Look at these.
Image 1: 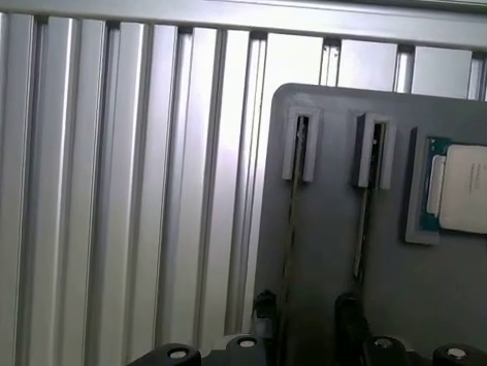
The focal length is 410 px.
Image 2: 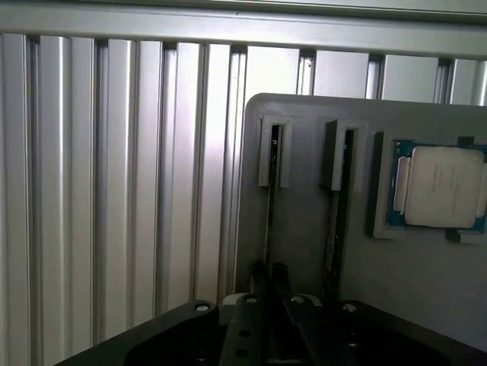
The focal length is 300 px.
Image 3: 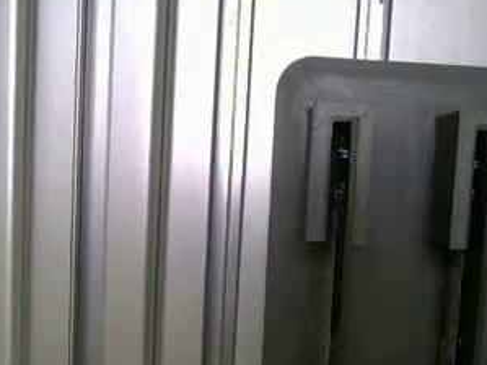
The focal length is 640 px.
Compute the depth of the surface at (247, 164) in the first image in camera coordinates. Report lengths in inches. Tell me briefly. Around 8.8 inches.
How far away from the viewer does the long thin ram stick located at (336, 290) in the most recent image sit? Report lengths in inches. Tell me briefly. 6.7 inches or so.
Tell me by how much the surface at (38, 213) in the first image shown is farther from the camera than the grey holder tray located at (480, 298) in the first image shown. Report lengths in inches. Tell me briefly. 1.4 inches farther.
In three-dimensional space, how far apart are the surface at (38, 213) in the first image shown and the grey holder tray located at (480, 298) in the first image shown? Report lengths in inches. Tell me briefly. 9.7 inches or so.
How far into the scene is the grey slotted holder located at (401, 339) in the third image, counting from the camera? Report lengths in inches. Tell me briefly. 7.0 inches from the camera.
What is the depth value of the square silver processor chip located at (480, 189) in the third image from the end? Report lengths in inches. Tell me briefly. Estimated at 7.4 inches.
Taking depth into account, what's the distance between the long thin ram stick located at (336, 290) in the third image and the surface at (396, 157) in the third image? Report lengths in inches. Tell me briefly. approx 1.6 inches
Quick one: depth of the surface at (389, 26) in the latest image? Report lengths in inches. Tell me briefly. Approximately 7.4 inches.
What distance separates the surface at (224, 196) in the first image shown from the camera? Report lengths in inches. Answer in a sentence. The depth is 8.9 inches.
